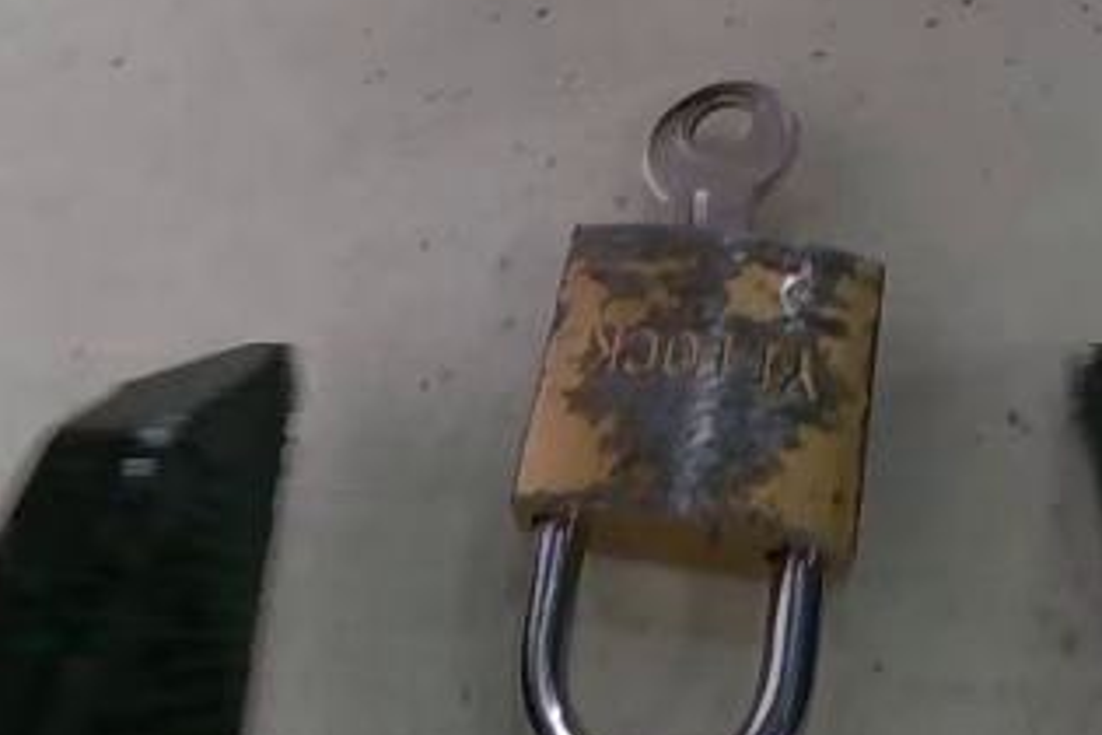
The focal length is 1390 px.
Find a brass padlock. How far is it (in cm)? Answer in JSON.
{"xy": [697, 393], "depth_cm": 9.1}
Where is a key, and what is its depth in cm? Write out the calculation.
Pixel: (722, 152)
Edge pixels: (662, 120), (773, 186)
Size in the image = √((773 - 662)² + (186 - 120)²) = 129 px
Physical size ≈ 1.1 cm
Depth = focal length × physical size / size in the image = 1390 × 1.1 / 129 = 11.9 cm
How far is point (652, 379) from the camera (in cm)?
9.2
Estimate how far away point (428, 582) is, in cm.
9.6
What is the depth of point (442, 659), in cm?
9.3
